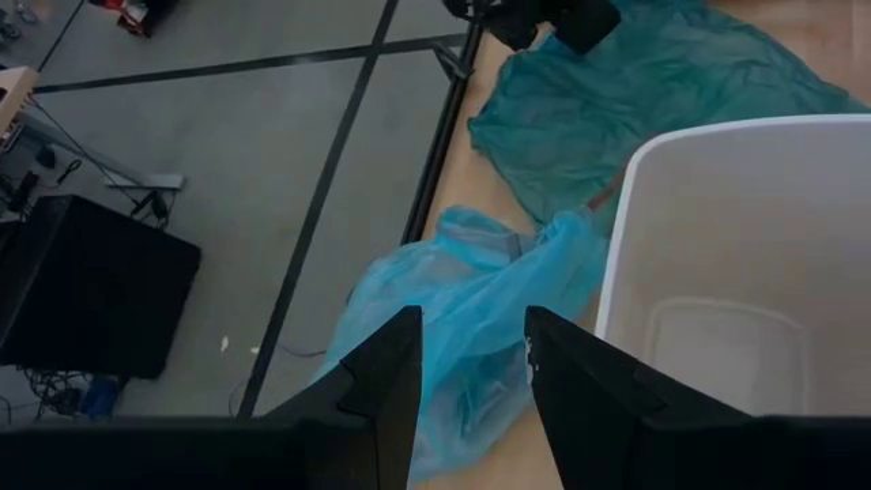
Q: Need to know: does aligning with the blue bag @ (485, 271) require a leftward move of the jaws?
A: no
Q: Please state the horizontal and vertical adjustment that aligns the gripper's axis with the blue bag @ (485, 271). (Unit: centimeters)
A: 3.3 centimeters to the right, 10.9 centimeters down
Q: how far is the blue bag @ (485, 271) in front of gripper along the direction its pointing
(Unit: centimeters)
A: roughly 29.4 centimeters
